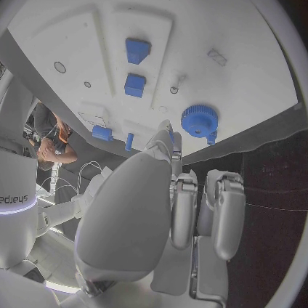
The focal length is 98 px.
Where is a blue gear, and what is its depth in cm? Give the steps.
Location: (199, 121)
Edges: (199, 105), (199, 137)
Size in pixels = 137 - 105 = 32 px
Actual size ≈ 4.3 cm
Distance = focal length · actual size / size in pixels = 98 · 4.3 / 32 = 13.2 cm
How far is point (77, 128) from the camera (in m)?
0.421
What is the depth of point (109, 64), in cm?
9.6
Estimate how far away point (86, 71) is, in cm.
10.0
